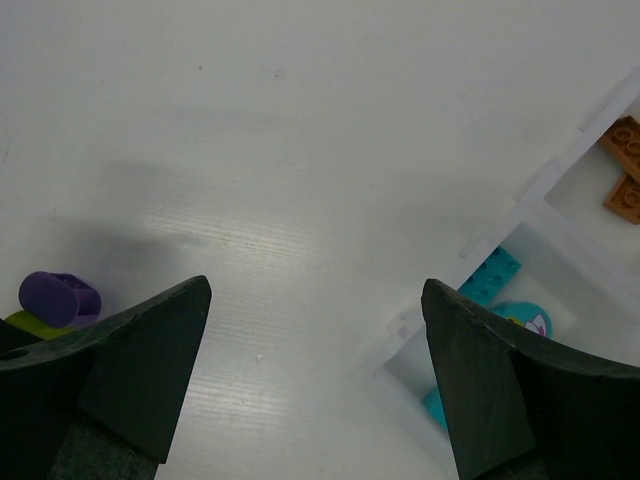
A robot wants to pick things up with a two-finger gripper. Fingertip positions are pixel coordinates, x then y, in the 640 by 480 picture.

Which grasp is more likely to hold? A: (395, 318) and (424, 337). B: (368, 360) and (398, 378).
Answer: A

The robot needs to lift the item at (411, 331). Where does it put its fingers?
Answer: [[390, 324], [420, 345]]

